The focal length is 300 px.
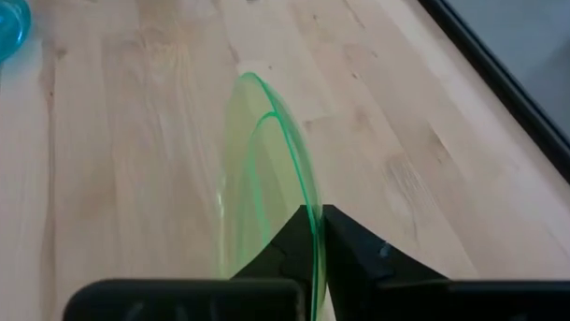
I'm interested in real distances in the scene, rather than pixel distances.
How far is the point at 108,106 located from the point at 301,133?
7.61 inches

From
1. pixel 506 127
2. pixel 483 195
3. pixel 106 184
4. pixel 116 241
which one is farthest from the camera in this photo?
pixel 506 127

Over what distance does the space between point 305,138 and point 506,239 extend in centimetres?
21.3

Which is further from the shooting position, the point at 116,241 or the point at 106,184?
the point at 106,184

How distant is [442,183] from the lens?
30.2cm

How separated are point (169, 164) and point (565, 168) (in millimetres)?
410

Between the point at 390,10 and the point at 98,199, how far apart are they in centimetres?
43.6

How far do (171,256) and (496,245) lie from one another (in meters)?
0.288

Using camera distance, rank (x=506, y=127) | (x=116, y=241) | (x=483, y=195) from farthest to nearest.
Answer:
(x=506, y=127)
(x=483, y=195)
(x=116, y=241)

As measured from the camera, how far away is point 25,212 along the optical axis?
24.2 cm

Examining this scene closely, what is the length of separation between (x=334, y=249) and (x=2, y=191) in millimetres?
296

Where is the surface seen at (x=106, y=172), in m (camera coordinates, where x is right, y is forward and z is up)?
(-0.157, 0.267, -0.011)

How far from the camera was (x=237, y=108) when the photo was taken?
31.8cm

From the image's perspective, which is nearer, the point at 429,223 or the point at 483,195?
the point at 429,223

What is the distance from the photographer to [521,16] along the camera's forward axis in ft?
5.907

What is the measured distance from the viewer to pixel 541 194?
310 millimetres

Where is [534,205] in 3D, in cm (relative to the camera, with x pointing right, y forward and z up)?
(25.3, 30.3, -4.5)

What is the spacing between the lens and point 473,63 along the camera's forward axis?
1.299ft

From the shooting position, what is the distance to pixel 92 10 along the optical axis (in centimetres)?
36.3

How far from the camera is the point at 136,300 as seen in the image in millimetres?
35

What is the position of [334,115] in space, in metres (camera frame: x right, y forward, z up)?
(0.053, 0.329, 0.048)

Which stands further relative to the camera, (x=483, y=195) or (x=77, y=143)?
(x=483, y=195)

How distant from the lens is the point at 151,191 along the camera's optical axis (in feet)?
0.864
